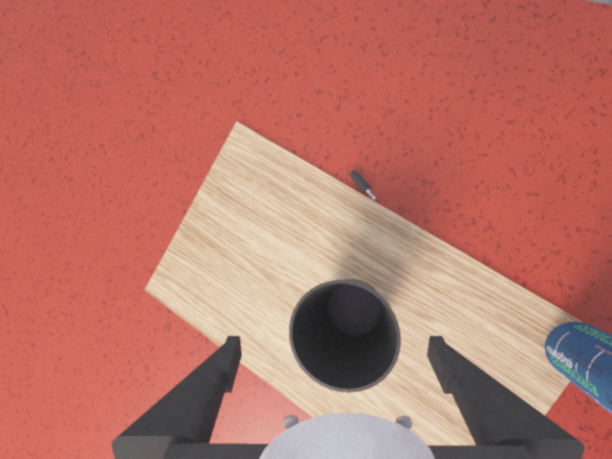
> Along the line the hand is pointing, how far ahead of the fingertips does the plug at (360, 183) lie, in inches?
8.7 inches.
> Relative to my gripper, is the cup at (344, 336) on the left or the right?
Right.
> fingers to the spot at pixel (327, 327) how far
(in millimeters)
193 millimeters.
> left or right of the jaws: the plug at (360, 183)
Right.
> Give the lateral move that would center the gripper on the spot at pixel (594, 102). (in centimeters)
Right: 25.9 centimeters.
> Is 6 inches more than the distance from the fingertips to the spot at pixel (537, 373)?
No.
